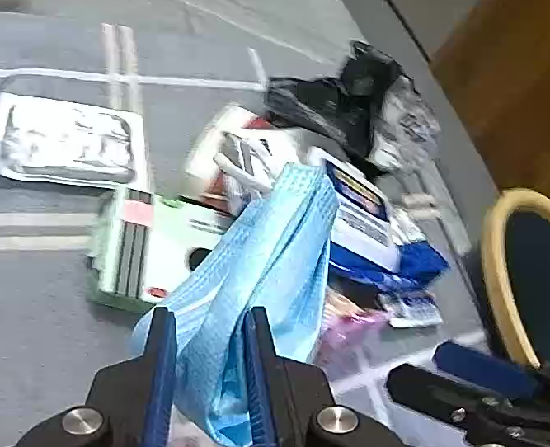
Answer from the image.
* **crumpled blue face mask (x, y):** (259,284)
* **range to the point at (349,371):** 0.304 meters
* **the point at (397,332) depth:** 0.338 meters
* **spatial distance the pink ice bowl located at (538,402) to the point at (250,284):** not in view
